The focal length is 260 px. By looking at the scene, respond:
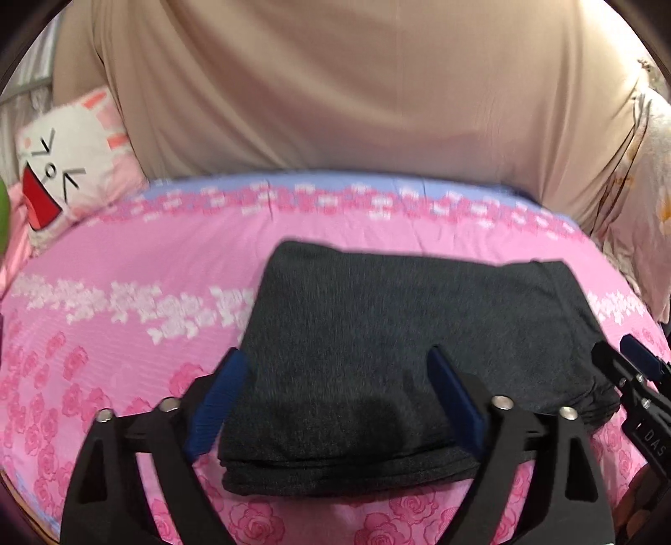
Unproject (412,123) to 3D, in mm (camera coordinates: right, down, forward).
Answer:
(141, -288, 397)

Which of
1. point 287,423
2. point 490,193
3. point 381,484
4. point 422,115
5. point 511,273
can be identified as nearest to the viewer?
point 381,484

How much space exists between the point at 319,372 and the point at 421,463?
0.08 metres

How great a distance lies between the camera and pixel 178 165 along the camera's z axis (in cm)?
50.6

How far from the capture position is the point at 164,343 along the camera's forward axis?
17.8cm

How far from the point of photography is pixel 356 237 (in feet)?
1.06

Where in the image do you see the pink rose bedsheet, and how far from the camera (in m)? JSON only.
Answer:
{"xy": [126, 268], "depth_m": 0.250}

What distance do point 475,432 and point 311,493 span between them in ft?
0.28

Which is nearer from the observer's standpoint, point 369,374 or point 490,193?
point 369,374

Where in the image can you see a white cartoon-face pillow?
[71,168]

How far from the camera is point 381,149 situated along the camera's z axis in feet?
1.50

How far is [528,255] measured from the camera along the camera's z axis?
1.039ft

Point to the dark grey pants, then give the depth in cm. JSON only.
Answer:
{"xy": [399, 344], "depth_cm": 15.8}

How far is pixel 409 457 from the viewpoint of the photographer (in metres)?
0.10

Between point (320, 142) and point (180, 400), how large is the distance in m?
0.50

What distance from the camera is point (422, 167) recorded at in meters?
0.49

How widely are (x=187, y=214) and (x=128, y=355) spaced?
11.01 inches

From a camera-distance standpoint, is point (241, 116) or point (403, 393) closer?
point (403, 393)

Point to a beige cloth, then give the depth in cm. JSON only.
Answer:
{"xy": [336, 84], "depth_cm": 34.7}

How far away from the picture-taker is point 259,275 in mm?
254

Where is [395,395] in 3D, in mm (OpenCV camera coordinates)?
(33, 62, 130)
